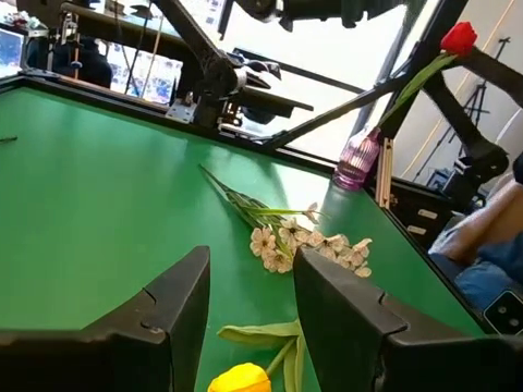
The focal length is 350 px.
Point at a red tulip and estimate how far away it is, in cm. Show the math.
Pixel: (460, 38)
Opposite edges: (449, 32), (473, 44)
Apparent size = sqrt((473 - 449)**2 + (44 - 32)**2) = 27 px
True size ~ 4.3 cm
Depth = focal length * true size / apparent size = 350 * 4.3 / 27 = 55.7 cm
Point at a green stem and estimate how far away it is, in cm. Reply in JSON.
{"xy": [278, 359], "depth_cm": 28.3}
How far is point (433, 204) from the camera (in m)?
0.824
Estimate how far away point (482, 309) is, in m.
0.445
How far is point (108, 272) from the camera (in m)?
0.321
